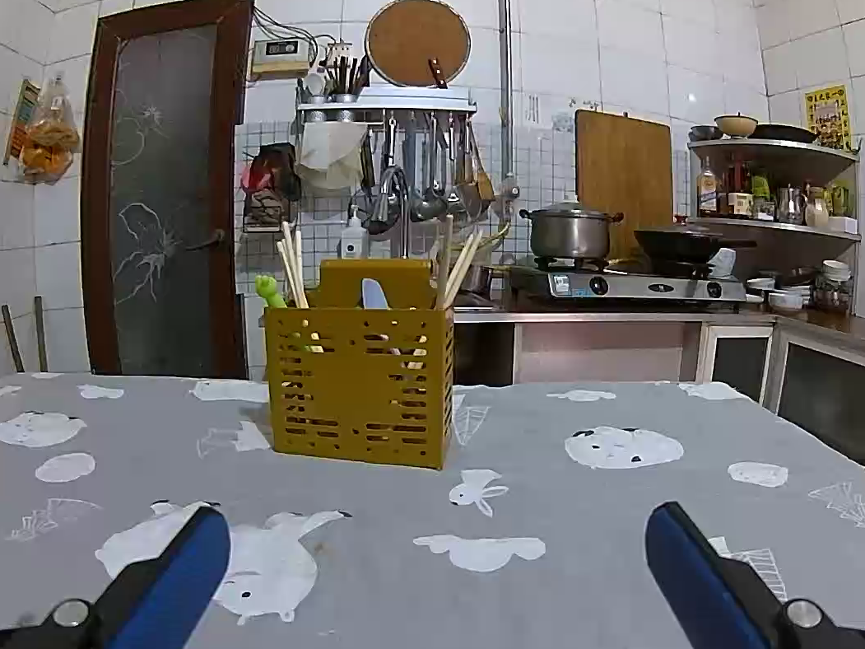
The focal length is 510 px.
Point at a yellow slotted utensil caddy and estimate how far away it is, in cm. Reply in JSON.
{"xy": [361, 382], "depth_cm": 40.2}
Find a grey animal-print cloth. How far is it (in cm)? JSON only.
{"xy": [483, 551], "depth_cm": 28.9}
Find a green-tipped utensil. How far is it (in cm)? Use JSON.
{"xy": [269, 291], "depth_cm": 39.5}
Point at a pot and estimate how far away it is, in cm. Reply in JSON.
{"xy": [569, 234], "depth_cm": 138.7}
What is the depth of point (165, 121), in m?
1.48
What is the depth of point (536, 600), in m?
0.24
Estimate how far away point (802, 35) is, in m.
1.45
